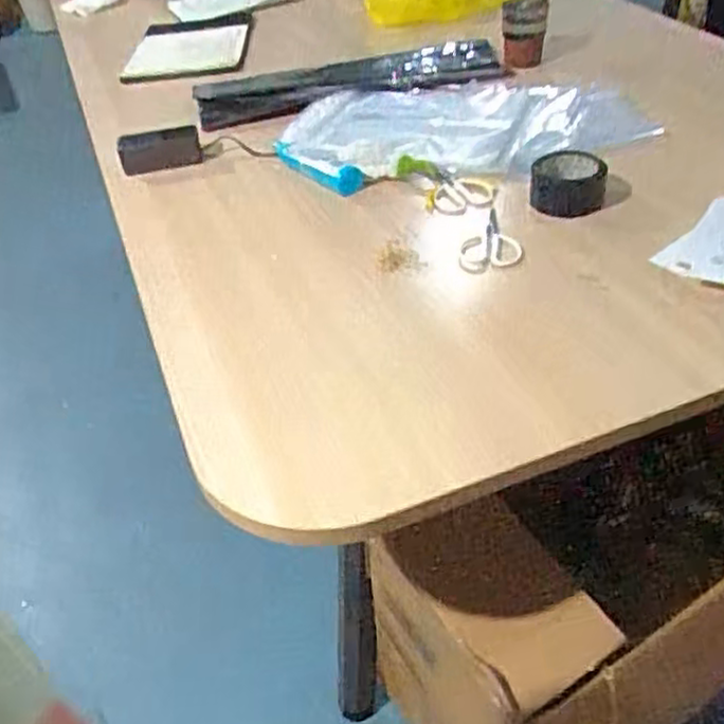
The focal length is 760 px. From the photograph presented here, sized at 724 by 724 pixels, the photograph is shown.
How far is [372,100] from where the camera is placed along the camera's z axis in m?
1.34

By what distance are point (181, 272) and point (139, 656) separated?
2.231ft

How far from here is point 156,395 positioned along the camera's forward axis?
4.072 feet

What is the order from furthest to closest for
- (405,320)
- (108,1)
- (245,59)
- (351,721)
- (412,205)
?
(108,1)
(245,59)
(351,721)
(412,205)
(405,320)

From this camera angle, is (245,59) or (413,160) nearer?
(413,160)

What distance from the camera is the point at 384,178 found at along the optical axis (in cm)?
114.8

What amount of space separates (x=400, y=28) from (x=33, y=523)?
1337mm

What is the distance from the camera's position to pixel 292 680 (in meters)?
1.30

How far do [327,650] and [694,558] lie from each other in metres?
0.63

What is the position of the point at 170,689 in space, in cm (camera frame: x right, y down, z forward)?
(-33.2, 56.9, 132.6)

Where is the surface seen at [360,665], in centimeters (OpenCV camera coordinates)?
(-0.3, 50.0, 125.8)

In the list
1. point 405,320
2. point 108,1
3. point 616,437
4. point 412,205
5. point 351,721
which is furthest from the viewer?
point 108,1

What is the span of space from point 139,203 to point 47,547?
0.61 m

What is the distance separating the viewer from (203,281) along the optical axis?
1.18 metres

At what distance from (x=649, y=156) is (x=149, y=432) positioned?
94.9 centimetres

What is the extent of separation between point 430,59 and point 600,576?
3.264ft

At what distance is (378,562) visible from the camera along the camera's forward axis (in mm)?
1048

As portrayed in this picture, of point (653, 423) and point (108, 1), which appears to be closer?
point (653, 423)

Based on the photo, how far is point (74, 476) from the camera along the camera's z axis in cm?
129.5

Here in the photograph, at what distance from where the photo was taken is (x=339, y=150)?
1.18 meters

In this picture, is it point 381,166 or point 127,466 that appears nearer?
point 381,166

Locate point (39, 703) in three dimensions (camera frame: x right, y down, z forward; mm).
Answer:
(-159, 169, 378)

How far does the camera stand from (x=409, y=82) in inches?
56.32
